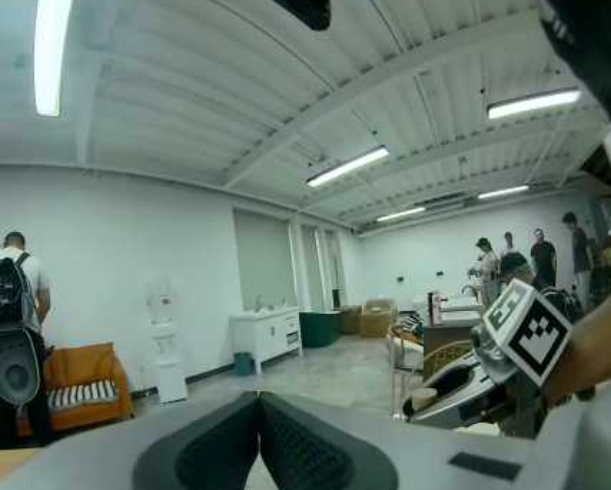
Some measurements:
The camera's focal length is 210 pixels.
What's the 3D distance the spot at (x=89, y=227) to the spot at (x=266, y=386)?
2.80m.
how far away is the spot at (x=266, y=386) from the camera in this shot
2.17m.
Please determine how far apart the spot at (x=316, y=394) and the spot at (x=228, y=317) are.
1.68m.
